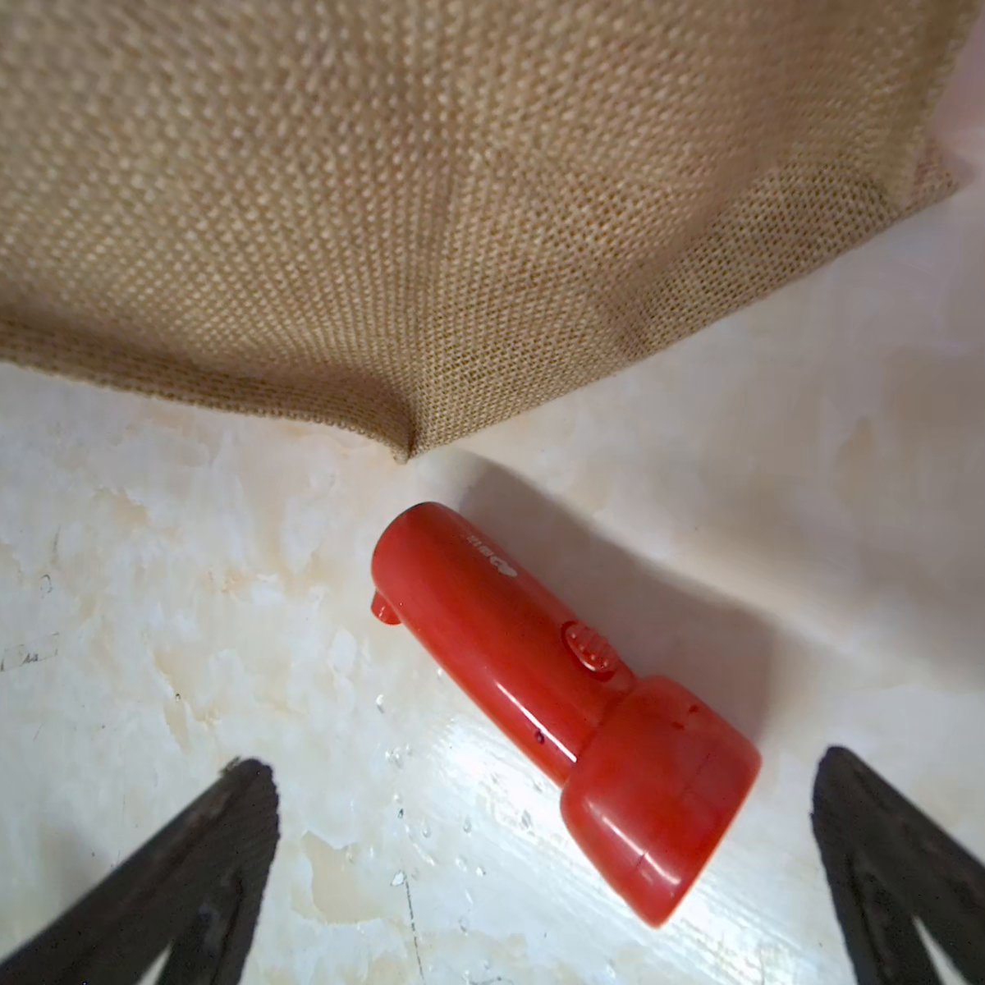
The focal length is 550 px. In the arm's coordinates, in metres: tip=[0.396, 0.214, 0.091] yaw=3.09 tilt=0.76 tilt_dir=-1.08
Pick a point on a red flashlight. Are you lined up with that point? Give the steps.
Red flashlight: at (654, 767)
Spot straight below the gripper: (619, 732)
Gap right in the picture ≈ 0.008 m
Gap up in the picture ≈ -0.006 m
Picture right, in the arm's axes = (cos(yaw), sin(yaw)) = (cos(3.09), sin(3.09)) = (-0.999, 0.052)
Picture up, in the arm's axes = (-sin(yaw), cos(yaw)) = (-0.052, -0.999)
Move = gap right * picture right + gap up * picture up = 0.008 * (-0.999, 0.052) + (-0.006) * (-0.052, -0.999) = (-0.008, 0.006) m
New position = tip + move = (0.396, 0.214) + (-0.008, 0.006) = (0.388, 0.220) m
Length of the move = sqrt((-0.008)^2 + 0.006^2) = 0.010 m
Lined up (within 0.02 m)? 0.010 < 0.02, so yes
